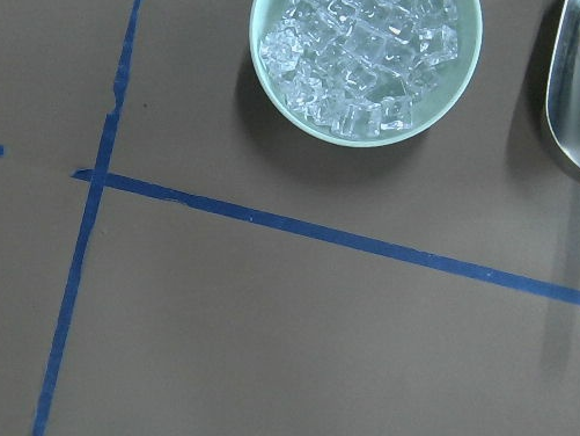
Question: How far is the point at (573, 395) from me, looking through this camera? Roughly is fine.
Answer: About 39 cm.

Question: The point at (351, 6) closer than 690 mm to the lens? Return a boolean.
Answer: True

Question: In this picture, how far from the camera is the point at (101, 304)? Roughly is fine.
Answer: About 38 cm.

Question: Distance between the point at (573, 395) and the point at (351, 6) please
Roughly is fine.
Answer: About 31 cm.

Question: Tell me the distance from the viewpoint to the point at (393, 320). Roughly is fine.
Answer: About 38 cm.

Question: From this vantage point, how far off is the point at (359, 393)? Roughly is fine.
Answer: About 39 cm.

